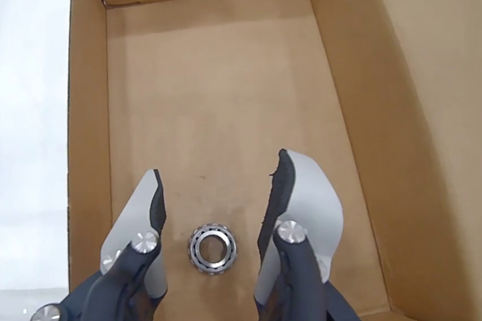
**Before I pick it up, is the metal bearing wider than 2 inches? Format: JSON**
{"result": false}

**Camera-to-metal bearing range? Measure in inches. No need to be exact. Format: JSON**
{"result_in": 8}

